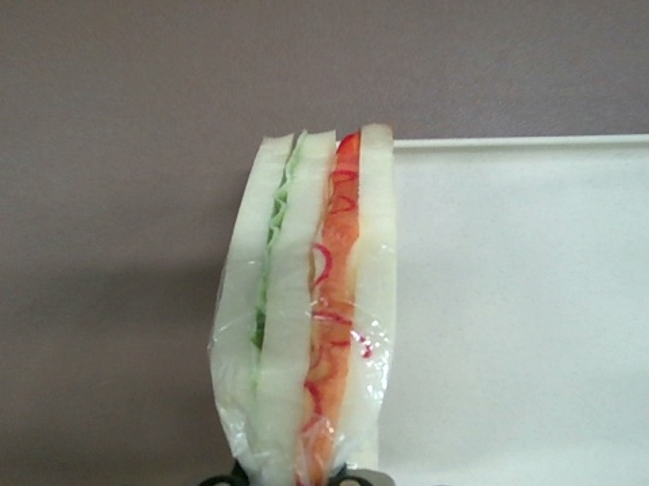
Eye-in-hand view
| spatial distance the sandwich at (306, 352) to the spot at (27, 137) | 21 centimetres |
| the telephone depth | not in this picture |
